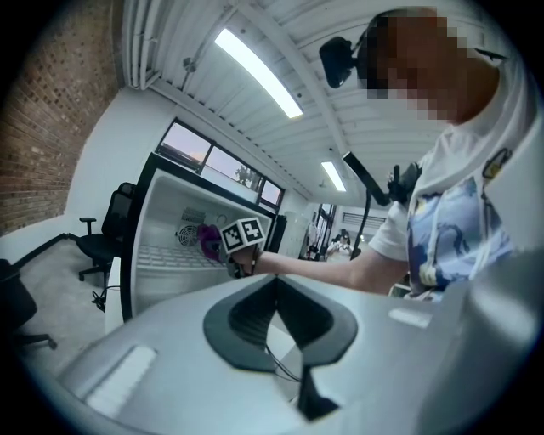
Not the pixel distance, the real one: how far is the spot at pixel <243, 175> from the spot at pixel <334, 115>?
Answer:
223 cm
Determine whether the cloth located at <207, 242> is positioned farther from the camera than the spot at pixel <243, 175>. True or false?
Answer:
false
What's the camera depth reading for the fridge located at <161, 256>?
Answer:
26 cm
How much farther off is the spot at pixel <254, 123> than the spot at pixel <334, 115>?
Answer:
68 cm
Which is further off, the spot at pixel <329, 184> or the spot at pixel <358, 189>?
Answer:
the spot at pixel <329, 184>
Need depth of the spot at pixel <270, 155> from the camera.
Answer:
278 cm
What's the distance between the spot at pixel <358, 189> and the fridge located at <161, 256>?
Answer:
349 cm
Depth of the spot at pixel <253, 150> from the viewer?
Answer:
257 cm
